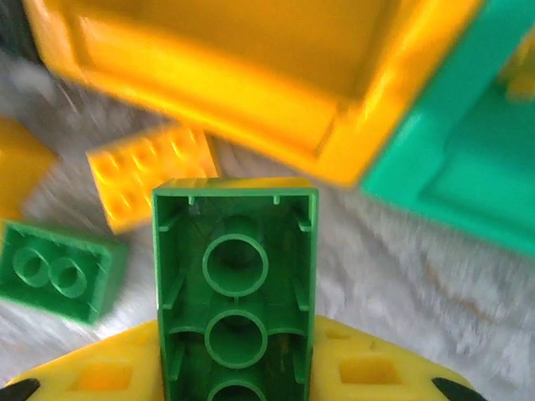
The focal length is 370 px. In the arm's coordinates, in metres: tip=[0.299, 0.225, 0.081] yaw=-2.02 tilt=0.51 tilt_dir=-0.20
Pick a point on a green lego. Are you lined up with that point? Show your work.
Green lego: pixel (235, 283)
Spot straight below the gripper: (234, 338)
Error right in the picture ~ 0.002 m
Error up in the picture ~ 0.018 m
Picture right, in the arm's axes = (cos(yaw), sin(yaw)) = (cos(-2.02), sin(-2.02)) = (-0.434, -0.901)
Picture up, in the arm's axes = (-sin(yaw), cos(yaw)) = (0.901, -0.434)
Move = error right * picture right + error up * picture up = 0.002 * (-0.434, -0.901) + 0.018 * (0.901, -0.434) = (0.015, -0.010) m
New position = tip + move = (0.299, 0.225) + (0.015, -0.010) = (0.314, 0.215) m
Distance to move = sqrt(0.015**2 + (-0.010)**2) = 0.018 m
Lined up (within 0.02 m)? 0.018 < 0.02, so yes
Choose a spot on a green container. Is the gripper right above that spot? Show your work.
Green container: pixel (459, 149)
Spot straight below the gripper: (234, 338)
Error right in the picture ~ 0.062 m
Error up in the picture ~ 0.048 m
Picture right, in the arm's axes = (cos(yaw), sin(yaw)) = (cos(-2.02), sin(-2.02)) = (-0.434, -0.901)
Picture up, in the arm's axes = (-sin(yaw), cos(yaw)) = (0.901, -0.434)
Move = error right * picture right + error up * picture up = 0.062 * (-0.434, -0.901) + 0.048 * (0.901, -0.434) = (0.016, -0.077) m
New position = tip + move = (0.299, 0.225) + (0.016, -0.077) = (0.315, 0.148) m
Distance to move = sqrt(0.016**2 + (-0.077)**2) = 0.079 m
Lined up (within 0.02 m)? 0.079 >= 0.02, so no
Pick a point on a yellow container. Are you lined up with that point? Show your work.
Yellow container: pixel (210, 63)
Spot straight below the gripper: (234, 338)
Error right in the picture ~ -0.008 m
Error up in the picture ~ 0.078 m
Picture right, in the arm's axes = (cos(yaw), sin(yaw)) = (cos(-2.02), sin(-2.02)) = (-0.434, -0.901)
Picture up, in the arm's axes = (-sin(yaw), cos(yaw)) = (0.901, -0.434)
Move = error right * picture right + error up * picture up = -0.008 * (-0.434, -0.901) + 0.078 * (0.901, -0.434) = (0.074, -0.027) m
New position = tip + move = (0.299, 0.225) + (0.074, -0.027) = (0.373, 0.198) m
Distance to move = sqrt(0.074**2 + (-0.027)**2) = 0.079 m
Lined up (within 0.02 m)? 0.079 >= 0.02, so no
